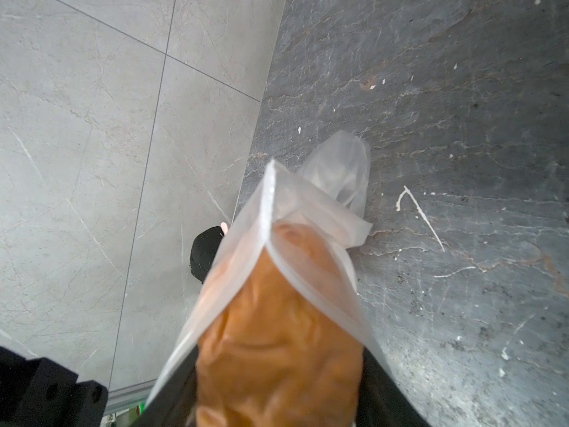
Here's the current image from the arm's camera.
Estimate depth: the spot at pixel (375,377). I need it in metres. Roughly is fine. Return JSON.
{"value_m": 0.07}
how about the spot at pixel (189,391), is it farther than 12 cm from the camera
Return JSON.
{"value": false}
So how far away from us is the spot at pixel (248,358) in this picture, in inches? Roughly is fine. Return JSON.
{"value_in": 3}
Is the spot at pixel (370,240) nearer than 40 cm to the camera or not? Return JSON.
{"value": true}
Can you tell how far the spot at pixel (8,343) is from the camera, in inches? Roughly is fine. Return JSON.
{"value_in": 18}
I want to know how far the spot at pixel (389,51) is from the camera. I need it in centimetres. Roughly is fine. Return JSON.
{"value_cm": 27}
